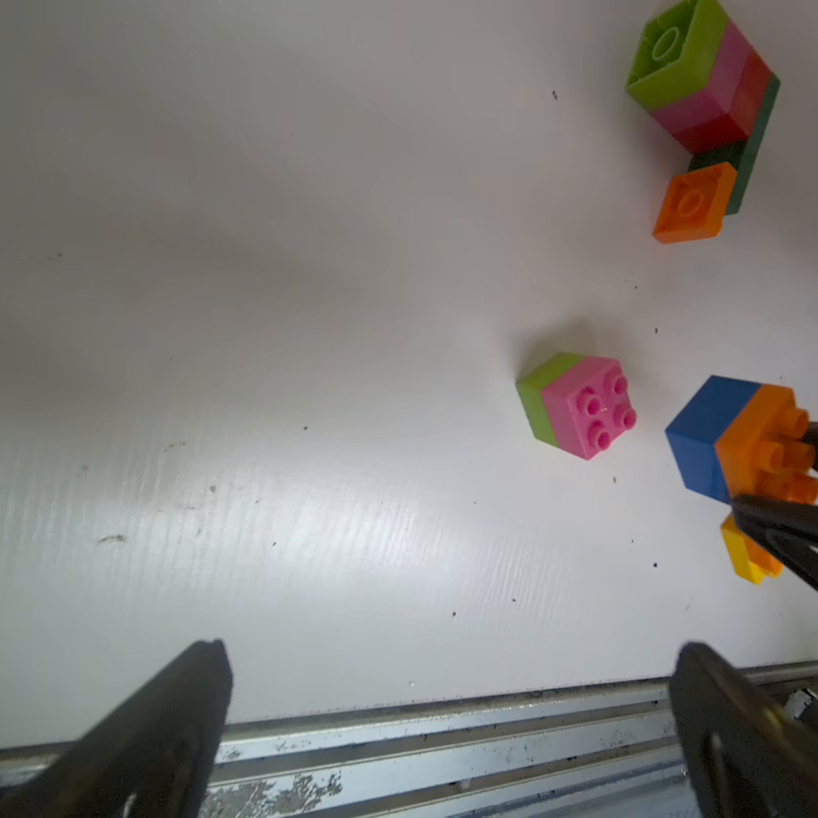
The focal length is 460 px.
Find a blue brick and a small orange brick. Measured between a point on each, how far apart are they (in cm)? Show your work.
Blue brick: at (714, 407), depth ≈ 18.8 cm
Small orange brick: at (695, 202), depth ≈ 23.1 cm
Difference across the image ≈ 9.9 cm
Depth difference = 23.1 - 18.8 = 4.3 cm
Total distance = sqrt(difference across the image^2 + depth difference^2) = sqrt(9.9^2 + 4.3^2) = 10.8 cm
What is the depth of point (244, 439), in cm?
17.0
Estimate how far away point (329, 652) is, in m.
0.20
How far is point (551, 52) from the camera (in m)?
0.20
